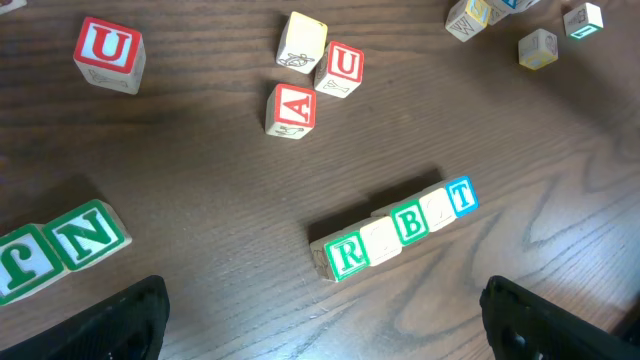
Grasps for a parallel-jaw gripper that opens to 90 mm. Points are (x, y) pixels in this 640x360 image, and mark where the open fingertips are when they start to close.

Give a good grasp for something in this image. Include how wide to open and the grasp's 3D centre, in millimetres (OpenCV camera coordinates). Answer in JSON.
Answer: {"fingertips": [[516, 26], [548, 76]], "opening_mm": 73, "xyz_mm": [258, -158, 395]}

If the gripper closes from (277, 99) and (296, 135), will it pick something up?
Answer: No

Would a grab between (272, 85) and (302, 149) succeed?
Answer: Yes

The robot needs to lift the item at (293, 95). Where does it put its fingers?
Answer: [[258, 92], [312, 141]]

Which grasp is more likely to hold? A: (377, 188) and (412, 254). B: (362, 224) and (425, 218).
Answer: A

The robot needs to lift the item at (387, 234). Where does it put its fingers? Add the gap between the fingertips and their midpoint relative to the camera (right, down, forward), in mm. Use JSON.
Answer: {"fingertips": [[381, 193], [405, 252]], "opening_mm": 54, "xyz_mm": [61, 36, 277]}

